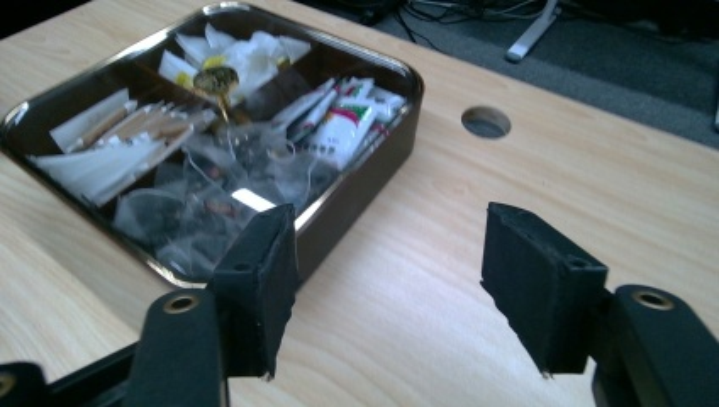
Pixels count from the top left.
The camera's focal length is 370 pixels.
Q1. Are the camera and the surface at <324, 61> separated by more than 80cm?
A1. no

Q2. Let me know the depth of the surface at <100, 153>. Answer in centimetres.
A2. 26.7cm

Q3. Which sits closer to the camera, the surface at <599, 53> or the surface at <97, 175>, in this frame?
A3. the surface at <97, 175>

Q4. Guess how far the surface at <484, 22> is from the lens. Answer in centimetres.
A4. 174.2cm

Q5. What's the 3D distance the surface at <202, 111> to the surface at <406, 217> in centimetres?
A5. 19.2cm

